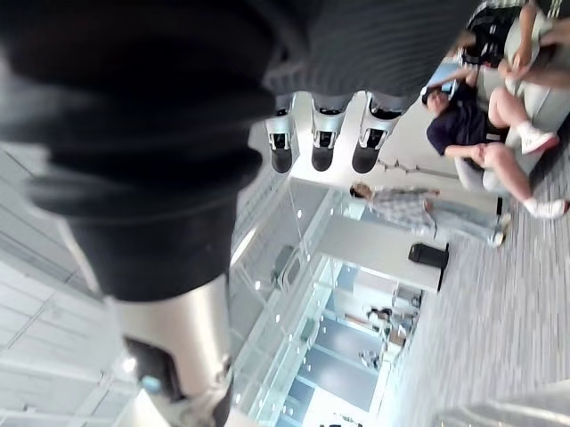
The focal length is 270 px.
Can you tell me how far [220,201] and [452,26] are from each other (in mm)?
68

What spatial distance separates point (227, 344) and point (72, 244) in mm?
56

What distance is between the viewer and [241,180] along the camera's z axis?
0.208 ft

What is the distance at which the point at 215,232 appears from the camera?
0.069 metres

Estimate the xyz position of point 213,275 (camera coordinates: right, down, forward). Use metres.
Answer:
(-0.018, 0.014, 0.075)

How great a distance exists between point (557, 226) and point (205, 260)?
5.893 feet

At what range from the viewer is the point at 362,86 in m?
0.077

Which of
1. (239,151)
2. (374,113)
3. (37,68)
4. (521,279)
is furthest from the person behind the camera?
(521,279)

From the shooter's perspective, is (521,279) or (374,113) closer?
(374,113)

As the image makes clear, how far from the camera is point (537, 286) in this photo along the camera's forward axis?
4.213 ft

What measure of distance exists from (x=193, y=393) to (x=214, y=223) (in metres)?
0.058

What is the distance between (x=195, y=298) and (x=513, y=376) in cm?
171.8

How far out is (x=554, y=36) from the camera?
980 millimetres

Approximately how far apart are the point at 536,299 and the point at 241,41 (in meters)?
1.763

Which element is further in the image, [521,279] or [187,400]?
[521,279]

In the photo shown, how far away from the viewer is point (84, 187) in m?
0.051

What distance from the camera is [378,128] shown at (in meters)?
0.142

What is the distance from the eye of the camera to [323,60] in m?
0.068

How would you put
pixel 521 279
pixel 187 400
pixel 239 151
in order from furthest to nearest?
pixel 521 279
pixel 187 400
pixel 239 151

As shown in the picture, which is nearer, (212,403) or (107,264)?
(107,264)

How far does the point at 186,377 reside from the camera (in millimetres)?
83

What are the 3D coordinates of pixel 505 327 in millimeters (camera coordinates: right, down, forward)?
(1220, 556, 1431)

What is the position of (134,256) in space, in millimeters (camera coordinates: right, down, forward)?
(-33, 8, 62)
